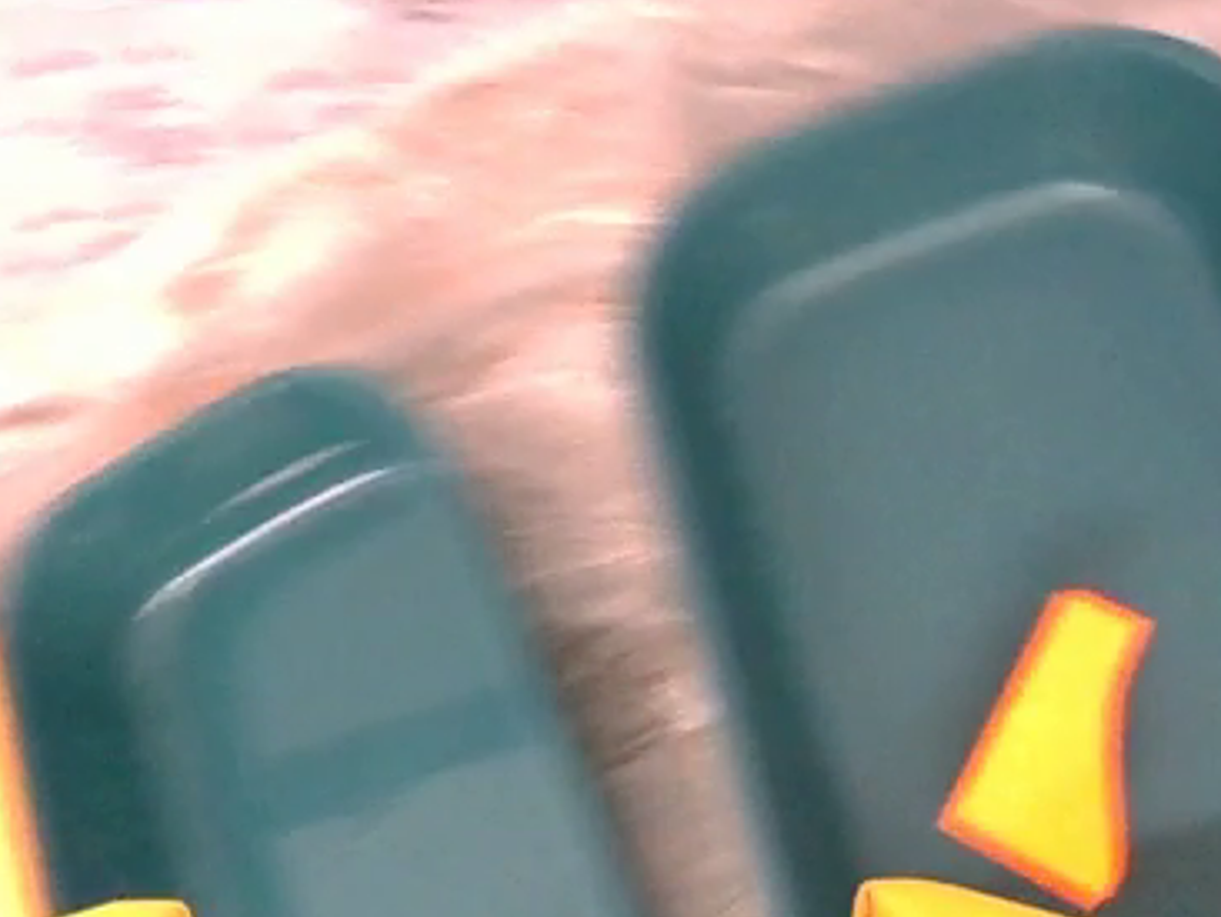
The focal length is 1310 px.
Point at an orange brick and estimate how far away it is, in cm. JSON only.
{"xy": [1052, 751], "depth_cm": 30.9}
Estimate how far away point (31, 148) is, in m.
0.468
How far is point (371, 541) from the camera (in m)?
0.430
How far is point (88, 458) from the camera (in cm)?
49.2
